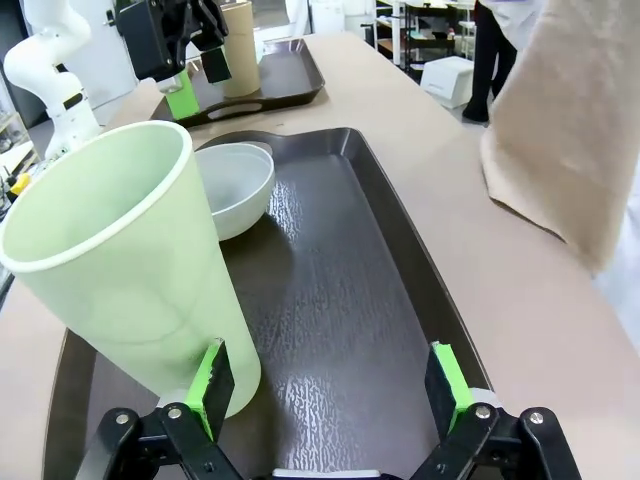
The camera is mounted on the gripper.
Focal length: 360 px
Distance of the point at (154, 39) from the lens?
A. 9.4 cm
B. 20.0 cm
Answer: B. 20.0 cm
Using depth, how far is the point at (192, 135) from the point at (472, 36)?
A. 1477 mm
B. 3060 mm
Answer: B. 3060 mm
